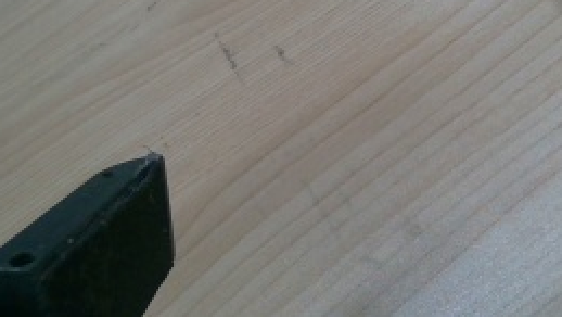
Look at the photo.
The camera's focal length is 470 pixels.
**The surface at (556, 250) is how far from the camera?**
12.7cm.

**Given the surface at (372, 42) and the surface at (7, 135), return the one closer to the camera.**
The surface at (372, 42).

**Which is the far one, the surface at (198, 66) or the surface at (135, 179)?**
The surface at (198, 66).

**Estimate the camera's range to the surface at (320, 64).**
19.8cm.

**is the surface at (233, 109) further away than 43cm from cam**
No.

